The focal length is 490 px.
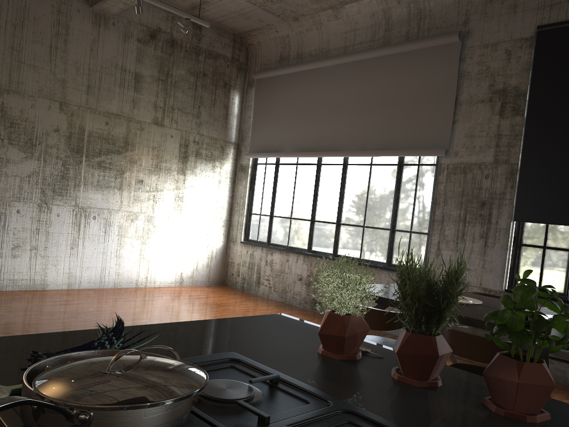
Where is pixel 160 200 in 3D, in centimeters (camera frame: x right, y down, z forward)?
(-235, -55, 933)

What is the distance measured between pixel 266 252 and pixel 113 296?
3.02m

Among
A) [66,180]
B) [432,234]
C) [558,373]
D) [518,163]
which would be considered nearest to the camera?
[558,373]

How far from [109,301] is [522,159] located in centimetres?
630

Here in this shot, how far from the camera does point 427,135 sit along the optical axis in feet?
24.0

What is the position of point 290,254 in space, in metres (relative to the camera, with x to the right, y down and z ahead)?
(0.11, 0.48, 9.24)

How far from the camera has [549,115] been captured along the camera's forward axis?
6.18m

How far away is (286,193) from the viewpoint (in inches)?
377

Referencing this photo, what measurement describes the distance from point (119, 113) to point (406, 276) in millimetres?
8356

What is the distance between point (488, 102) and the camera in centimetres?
673

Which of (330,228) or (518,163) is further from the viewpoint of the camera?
(330,228)

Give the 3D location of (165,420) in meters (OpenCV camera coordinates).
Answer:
(-0.18, 0.28, 0.73)

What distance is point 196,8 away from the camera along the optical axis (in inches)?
360

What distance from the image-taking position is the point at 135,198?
8975 millimetres

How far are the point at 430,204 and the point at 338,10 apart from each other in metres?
3.77

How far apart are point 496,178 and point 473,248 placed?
994 millimetres

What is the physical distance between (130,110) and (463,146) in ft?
18.5

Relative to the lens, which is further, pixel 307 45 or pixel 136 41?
pixel 307 45

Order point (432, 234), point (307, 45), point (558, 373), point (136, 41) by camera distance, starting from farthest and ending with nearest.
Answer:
1. point (307, 45)
2. point (136, 41)
3. point (432, 234)
4. point (558, 373)

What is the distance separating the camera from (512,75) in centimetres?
652

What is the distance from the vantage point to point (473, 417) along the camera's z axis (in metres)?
1.01

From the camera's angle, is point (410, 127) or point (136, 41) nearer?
point (410, 127)

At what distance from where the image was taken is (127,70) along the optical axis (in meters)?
8.63
